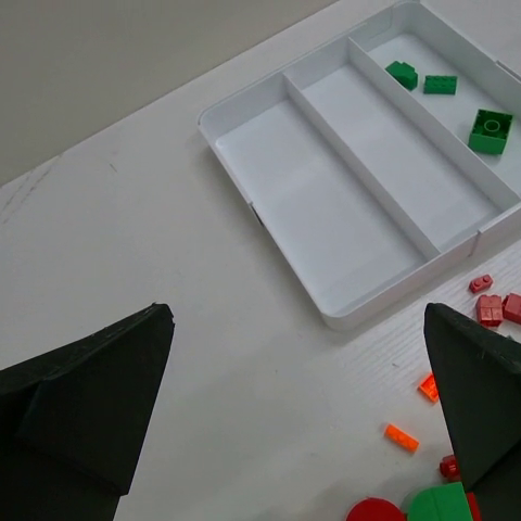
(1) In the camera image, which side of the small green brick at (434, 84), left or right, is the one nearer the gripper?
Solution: Left
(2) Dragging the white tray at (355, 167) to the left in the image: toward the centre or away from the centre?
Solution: Toward the centre
